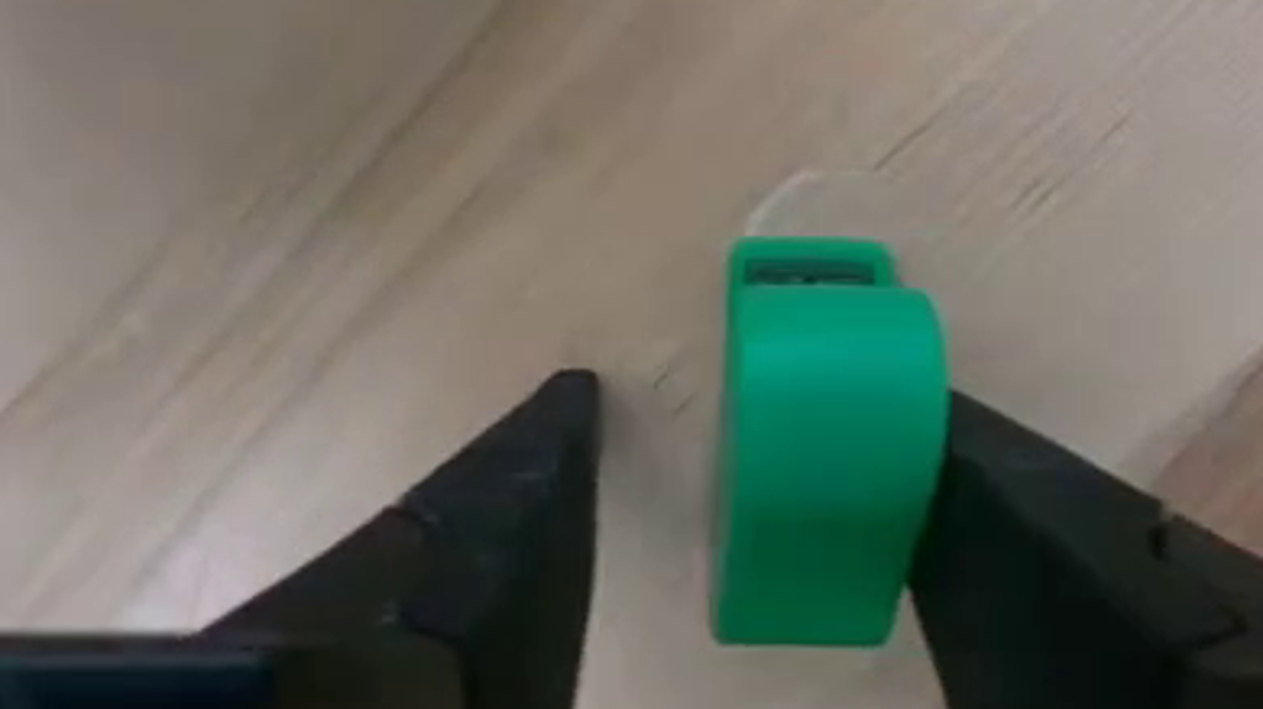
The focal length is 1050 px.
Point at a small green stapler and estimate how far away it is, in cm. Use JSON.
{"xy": [830, 445], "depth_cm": 8.0}
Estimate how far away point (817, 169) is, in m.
0.10
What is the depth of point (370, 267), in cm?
9.9
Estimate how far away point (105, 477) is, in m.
0.10
